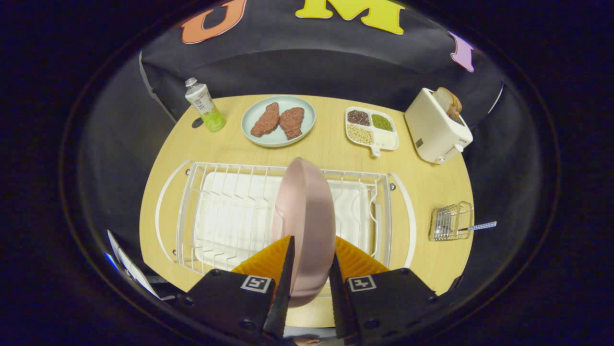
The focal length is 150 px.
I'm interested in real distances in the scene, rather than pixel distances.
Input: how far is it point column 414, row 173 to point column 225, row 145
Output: roughly 562mm
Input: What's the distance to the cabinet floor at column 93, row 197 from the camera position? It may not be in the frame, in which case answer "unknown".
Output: unknown
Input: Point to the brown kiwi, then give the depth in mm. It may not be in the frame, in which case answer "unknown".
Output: unknown
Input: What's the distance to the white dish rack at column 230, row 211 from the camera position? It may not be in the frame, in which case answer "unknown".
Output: roughly 305mm
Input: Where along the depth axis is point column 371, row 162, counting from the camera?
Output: roughly 391mm
